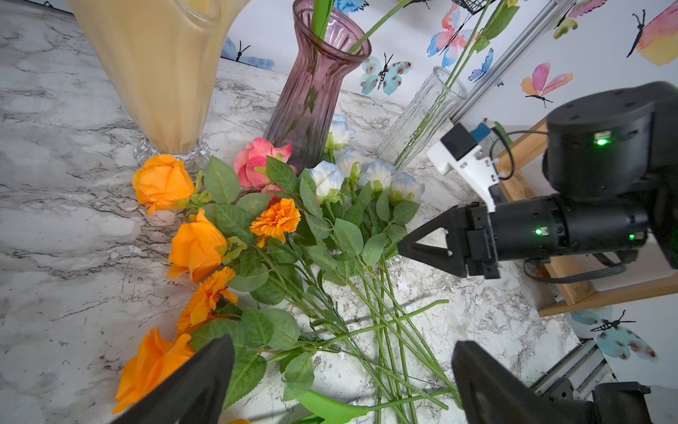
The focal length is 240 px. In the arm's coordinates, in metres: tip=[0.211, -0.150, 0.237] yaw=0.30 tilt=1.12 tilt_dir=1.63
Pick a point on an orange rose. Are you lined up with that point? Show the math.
Orange rose: at (161, 183)
Spot straight below the gripper: (261, 373)
Gap right in the image ≈ -0.145 m
Gap up in the image ≈ 0.171 m
Image right, in the arm's axes = (cos(yaw), sin(yaw)) = (cos(0.30), sin(0.30)) = (0.955, 0.296)
Image up, in the arm's axes = (-sin(yaw), cos(yaw)) = (-0.296, 0.955)
Move = gap right × image right + gap up × image up = -0.145 × (0.955, 0.296) + 0.171 × (-0.296, 0.955) = (-0.189, 0.120) m
Target = tip + move = (0.211, -0.150) + (-0.189, 0.120) = (0.022, -0.030) m
Distance to move = √((-0.189)² + 0.120²) = 0.224 m
Lined up (within 0.02 m)? 0.224 ≥ 0.02, so no
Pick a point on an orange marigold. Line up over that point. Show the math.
Orange marigold: at (279, 219)
Spot straight below the gripper: (261, 373)
Gap right in the image ≈ -0.011 m (as if seen from straight overhead; perspective puts the point's pixel right of the landing spot)
Gap up in the image ≈ 0.143 m
Image right, in the arm's axes = (cos(yaw), sin(yaw)) = (cos(0.30), sin(0.30)) = (0.955, 0.296)
Image up, in the arm's axes = (-sin(yaw), cos(yaw)) = (-0.296, 0.955)
Move = gap right × image right + gap up × image up = -0.011 × (0.955, 0.296) + 0.143 × (-0.296, 0.955) = (-0.053, 0.133) m
Target = tip + move = (0.211, -0.150) + (-0.053, 0.133) = (0.158, -0.017) m
Distance to move = √((-0.053)² + 0.133²) = 0.143 m
Lined up to begin with (within 0.02 m)? 0.143 ≥ 0.02, so no
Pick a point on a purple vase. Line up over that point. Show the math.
Purple vase: at (300, 121)
Spot straight below the gripper: (261, 373)
Gap right in the image ≈ -0.009 m (as if seen from straight overhead; perspective puts the point's pixel right of the landing spot)
Gap up in the image ≈ 0.279 m
Image right, in the arm's axes = (cos(yaw), sin(yaw)) = (cos(0.30), sin(0.30)) = (0.955, 0.296)
Image up, in the arm's axes = (-sin(yaw), cos(yaw)) = (-0.296, 0.955)
Move = gap right × image right + gap up × image up = -0.009 × (0.955, 0.296) + 0.279 × (-0.296, 0.955) = (-0.091, 0.264) m
Target = tip + move = (0.211, -0.150) + (-0.091, 0.264) = (0.120, 0.114) m
Distance to move = √((-0.091)² + 0.264²) = 0.279 m
Lined up to begin with (within 0.02 m)? 0.279 ≥ 0.02, so no
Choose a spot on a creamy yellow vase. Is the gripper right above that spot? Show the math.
Creamy yellow vase: at (156, 41)
Spot straight below the gripper: (261, 373)
Gap right in the image ≈ -0.139 m
Gap up in the image ≈ 0.196 m
Image right, in the arm's axes = (cos(yaw), sin(yaw)) = (cos(0.30), sin(0.30)) = (0.955, 0.296)
Image up, in the arm's axes = (-sin(yaw), cos(yaw)) = (-0.296, 0.955)
Move = gap right × image right + gap up × image up = -0.139 × (0.955, 0.296) + 0.196 × (-0.296, 0.955) = (-0.191, 0.146) m
Target = tip + move = (0.211, -0.150) + (-0.191, 0.146) = (0.020, -0.004) m
Distance to move = √((-0.191)² + 0.146²) = 0.240 m
Lined up (within 0.02 m)? 0.240 ≥ 0.02, so no
